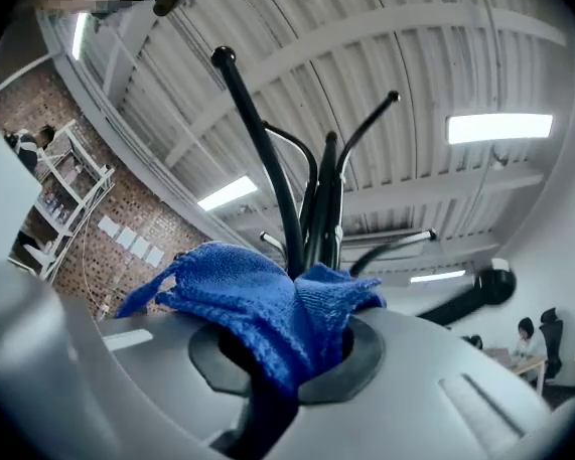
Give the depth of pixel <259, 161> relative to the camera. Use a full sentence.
Pixel <259, 161> is at a depth of 1.982 metres.
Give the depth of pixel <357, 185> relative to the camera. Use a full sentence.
Pixel <357, 185> is at a depth of 1.887 metres.
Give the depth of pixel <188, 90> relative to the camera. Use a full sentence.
Pixel <188, 90> is at a depth of 1.232 metres.
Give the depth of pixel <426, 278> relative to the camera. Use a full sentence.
Pixel <426, 278> is at a depth of 2.444 metres.
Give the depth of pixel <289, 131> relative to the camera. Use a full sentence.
Pixel <289, 131> is at a depth of 1.524 metres.
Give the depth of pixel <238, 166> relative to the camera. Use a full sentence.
Pixel <238, 166> is at a depth of 2.140 metres.
